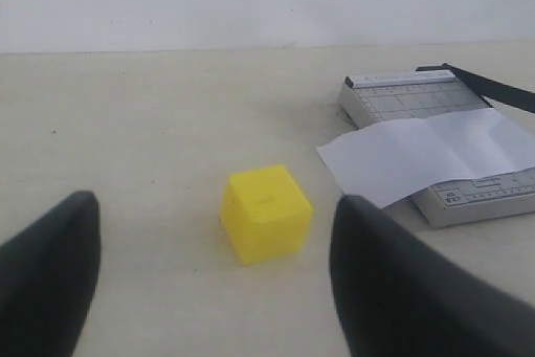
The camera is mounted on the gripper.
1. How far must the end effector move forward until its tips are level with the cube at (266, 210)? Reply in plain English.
I'd say 28.4 centimetres.
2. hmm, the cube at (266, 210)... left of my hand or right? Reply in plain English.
Confirmed: right.
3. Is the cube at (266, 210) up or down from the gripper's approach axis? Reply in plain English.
It's down.
